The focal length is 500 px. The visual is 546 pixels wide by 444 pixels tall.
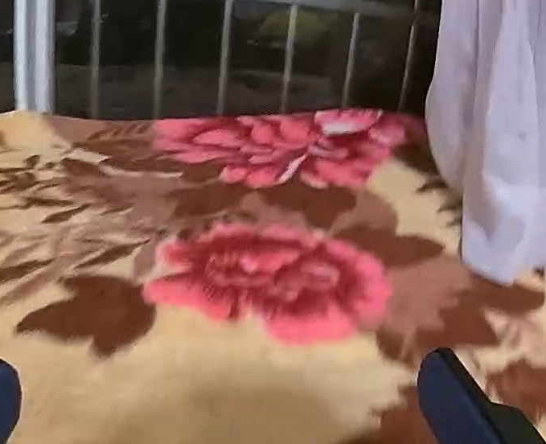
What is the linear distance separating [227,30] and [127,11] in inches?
6.64

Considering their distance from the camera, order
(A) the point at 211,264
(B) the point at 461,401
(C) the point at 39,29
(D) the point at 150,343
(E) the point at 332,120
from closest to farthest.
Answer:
(B) the point at 461,401 < (D) the point at 150,343 < (A) the point at 211,264 < (C) the point at 39,29 < (E) the point at 332,120

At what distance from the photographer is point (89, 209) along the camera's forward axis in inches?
19.21

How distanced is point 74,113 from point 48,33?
0.648ft

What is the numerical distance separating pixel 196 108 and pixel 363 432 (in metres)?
0.68

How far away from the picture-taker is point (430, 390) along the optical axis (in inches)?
4.24

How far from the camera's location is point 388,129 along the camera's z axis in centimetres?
72.9

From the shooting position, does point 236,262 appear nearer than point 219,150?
Yes

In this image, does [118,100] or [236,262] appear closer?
[236,262]

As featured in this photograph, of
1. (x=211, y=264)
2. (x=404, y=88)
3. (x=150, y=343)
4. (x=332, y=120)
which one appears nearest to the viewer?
(x=150, y=343)

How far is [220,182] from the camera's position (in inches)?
22.76

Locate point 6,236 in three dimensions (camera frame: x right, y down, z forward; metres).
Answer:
(-0.247, 0.013, 0.413)

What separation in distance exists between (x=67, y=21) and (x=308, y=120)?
0.43 metres

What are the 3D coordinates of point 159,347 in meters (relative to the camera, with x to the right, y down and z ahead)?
(-0.078, 0.088, 0.330)

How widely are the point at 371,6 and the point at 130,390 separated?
2.415 ft

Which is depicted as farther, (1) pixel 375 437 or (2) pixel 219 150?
(2) pixel 219 150

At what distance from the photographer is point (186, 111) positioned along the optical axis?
0.83 m

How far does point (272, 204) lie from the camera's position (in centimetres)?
54.4

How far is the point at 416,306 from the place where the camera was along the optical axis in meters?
0.41

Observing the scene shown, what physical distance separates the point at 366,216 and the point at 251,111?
0.38m

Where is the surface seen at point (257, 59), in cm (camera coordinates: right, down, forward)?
(-2.2, -27.4, 80.5)

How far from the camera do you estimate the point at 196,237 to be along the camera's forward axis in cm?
46.0

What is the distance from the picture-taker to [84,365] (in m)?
0.30
